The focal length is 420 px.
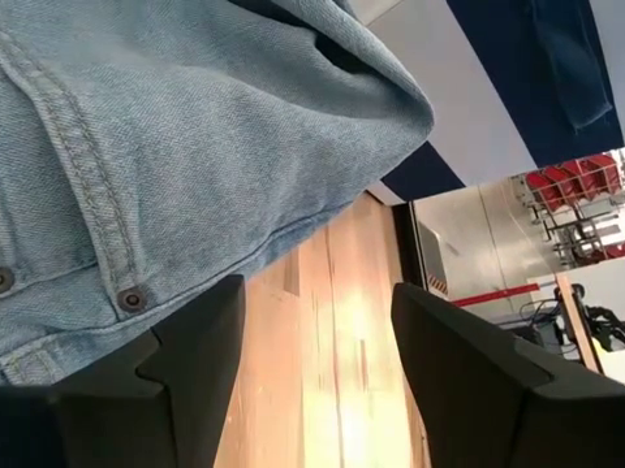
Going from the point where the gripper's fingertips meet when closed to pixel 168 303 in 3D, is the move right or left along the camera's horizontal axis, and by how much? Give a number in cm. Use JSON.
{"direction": "left", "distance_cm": 5.2}

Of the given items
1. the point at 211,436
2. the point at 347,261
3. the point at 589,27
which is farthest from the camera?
the point at 347,261

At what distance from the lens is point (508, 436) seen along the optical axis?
6.7 centimetres

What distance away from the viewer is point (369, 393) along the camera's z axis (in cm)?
34.2

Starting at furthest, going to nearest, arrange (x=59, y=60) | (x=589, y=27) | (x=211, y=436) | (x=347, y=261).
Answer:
(x=347, y=261) → (x=589, y=27) → (x=59, y=60) → (x=211, y=436)

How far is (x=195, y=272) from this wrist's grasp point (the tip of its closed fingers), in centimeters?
5.7

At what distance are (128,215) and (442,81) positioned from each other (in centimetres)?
27.0

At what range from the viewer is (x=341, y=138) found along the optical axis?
156 mm

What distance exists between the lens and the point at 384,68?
0.523 ft

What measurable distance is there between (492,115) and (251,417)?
11.16 inches

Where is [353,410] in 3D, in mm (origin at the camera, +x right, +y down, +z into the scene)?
(30, 132, 318)

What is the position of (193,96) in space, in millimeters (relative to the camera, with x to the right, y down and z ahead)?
(-39, -45, 136)

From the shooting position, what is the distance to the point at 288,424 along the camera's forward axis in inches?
10.05

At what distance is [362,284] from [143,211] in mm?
280

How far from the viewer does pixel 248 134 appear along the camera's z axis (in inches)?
5.67

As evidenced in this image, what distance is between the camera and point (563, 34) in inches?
10.95

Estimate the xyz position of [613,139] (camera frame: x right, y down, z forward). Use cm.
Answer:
(23.5, -7.4, 34.9)

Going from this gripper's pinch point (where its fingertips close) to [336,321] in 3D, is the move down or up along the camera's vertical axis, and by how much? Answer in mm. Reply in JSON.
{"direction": "down", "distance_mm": 50}

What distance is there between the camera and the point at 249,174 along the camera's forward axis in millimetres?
145

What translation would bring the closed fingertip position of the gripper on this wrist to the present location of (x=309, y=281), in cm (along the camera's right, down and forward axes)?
(-0.5, 1.7, 21.0)

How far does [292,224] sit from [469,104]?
0.23 metres

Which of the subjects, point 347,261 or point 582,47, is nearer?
point 582,47

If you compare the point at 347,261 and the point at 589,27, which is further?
the point at 347,261

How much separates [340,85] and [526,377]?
127 mm

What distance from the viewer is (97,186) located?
12.0 cm

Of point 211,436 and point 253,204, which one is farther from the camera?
point 253,204

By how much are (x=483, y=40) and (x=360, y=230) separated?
0.20 m
